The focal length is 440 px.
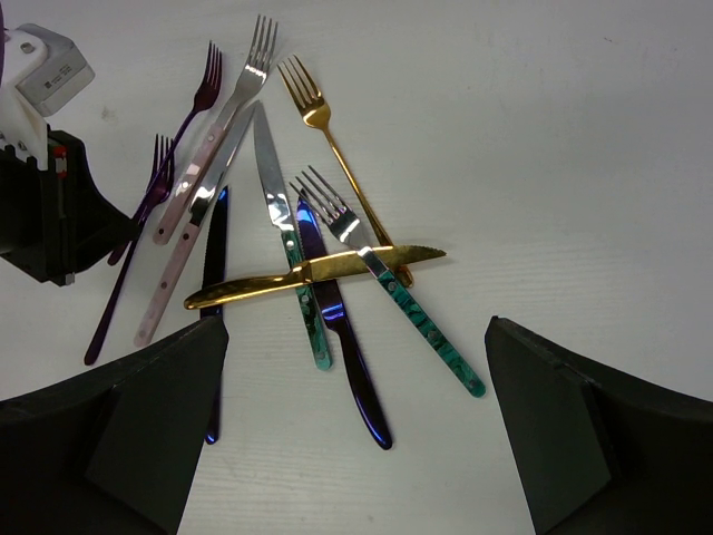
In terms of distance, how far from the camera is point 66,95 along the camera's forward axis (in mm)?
245

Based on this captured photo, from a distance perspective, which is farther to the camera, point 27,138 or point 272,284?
point 272,284

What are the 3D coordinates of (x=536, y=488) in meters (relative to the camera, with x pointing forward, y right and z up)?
(0.107, 0.045, -0.055)

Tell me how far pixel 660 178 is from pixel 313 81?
10.95 inches

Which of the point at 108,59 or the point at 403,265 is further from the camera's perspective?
the point at 108,59

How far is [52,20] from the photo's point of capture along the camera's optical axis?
430mm

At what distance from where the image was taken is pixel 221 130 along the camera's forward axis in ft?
1.237

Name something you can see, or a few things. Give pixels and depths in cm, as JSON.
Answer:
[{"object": "blue knife", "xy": [345, 357], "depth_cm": 34.2}, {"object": "teal fork", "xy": [384, 273], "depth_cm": 33.5}, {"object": "gold knife", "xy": [312, 273], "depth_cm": 34.8}]

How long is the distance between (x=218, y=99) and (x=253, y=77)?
0.037 meters

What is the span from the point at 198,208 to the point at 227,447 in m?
0.200

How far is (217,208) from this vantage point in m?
0.374

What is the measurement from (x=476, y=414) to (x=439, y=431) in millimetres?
30

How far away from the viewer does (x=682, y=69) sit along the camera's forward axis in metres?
0.320

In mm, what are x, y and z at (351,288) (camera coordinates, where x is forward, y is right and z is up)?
(349, -1, -18)

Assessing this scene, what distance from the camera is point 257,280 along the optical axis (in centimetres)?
35.8

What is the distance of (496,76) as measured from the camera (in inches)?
13.57

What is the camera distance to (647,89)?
12.72 inches

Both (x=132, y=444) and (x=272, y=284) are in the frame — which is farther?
(x=272, y=284)
